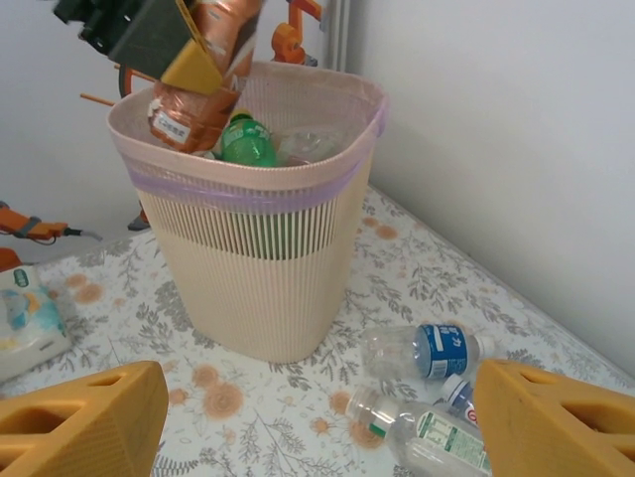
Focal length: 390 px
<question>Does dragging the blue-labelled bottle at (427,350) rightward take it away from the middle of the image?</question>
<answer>yes</answer>
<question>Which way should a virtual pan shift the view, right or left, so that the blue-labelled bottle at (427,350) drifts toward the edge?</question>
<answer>left</answer>
